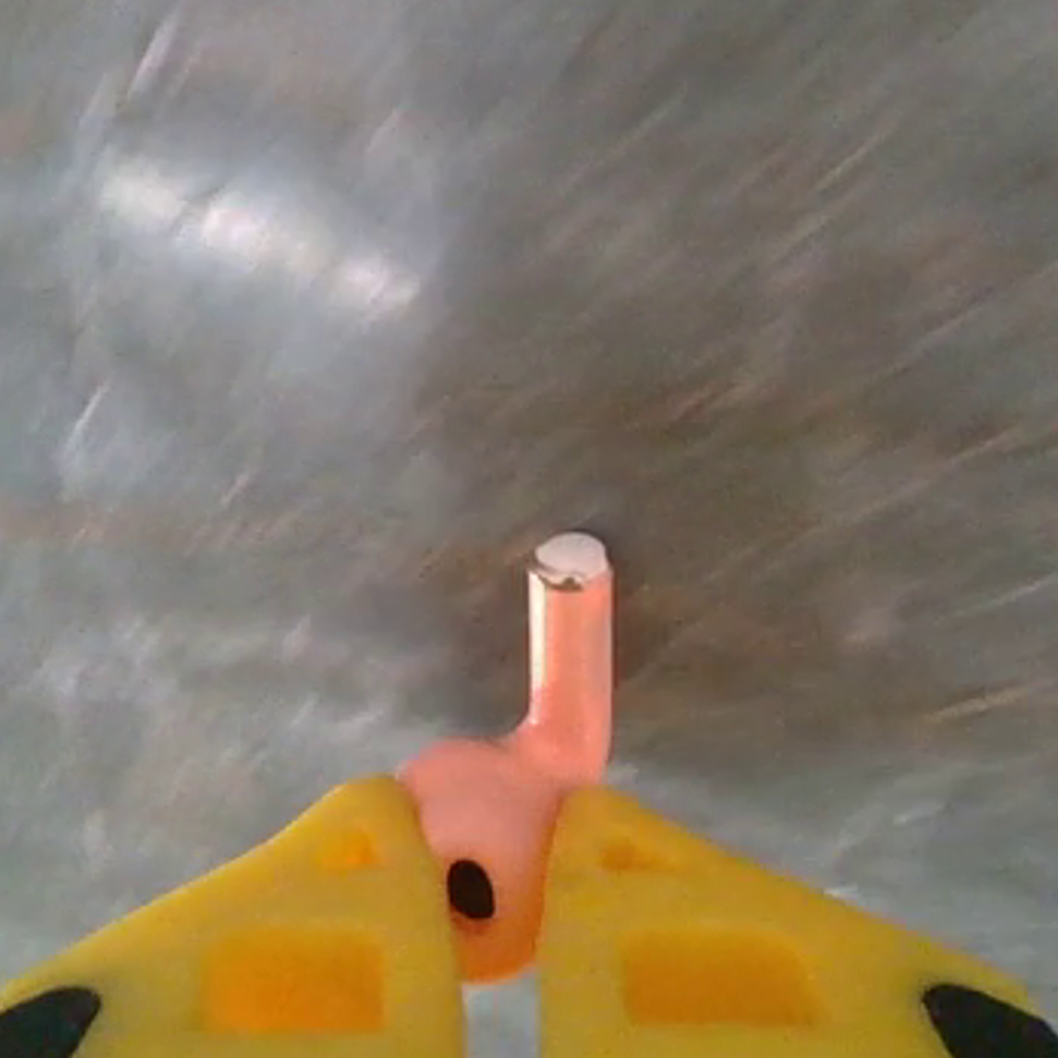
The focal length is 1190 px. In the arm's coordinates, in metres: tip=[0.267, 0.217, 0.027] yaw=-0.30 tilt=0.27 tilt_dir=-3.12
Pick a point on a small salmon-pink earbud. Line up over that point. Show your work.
Small salmon-pink earbud: at (487, 798)
Spot straight below the gripper: (540, 755)
Offset right in the image ≈ -0.001 m
Offset up in the image ≈ 0.006 m (as if seen from straight overhead; perspective puts the point's pixel below the landing spot)
Image right, in the arm's axes = (cos(yaw), sin(yaw)) = (cos(-0.30), sin(-0.30)) = (0.955, -0.296)
Image up, in the arm's axes = (-sin(yaw), cos(yaw)) = (0.296, 0.955)
Move = offset right × image right + offset up × image up = -0.001 × (0.955, -0.296) + 0.006 × (0.296, 0.955) = (0.001, 0.006) m
Target = tip + move = (0.267, 0.217) + (0.001, 0.006) = (0.268, 0.223) m
Length of the move = √(0.001² + 0.006²) = 0.006 m
Lined up before moving (within 0.02 m)? 0.006 < 0.02, so yes
